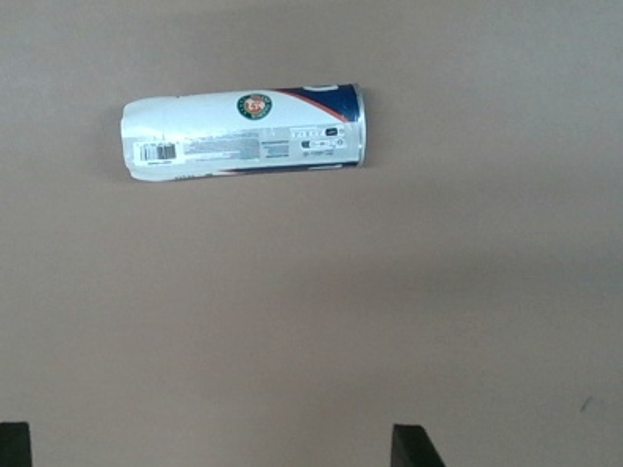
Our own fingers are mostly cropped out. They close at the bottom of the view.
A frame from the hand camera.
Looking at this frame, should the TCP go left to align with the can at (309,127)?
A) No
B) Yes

A)

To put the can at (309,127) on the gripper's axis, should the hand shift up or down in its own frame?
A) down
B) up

B)

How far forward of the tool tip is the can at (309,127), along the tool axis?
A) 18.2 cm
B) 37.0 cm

B)

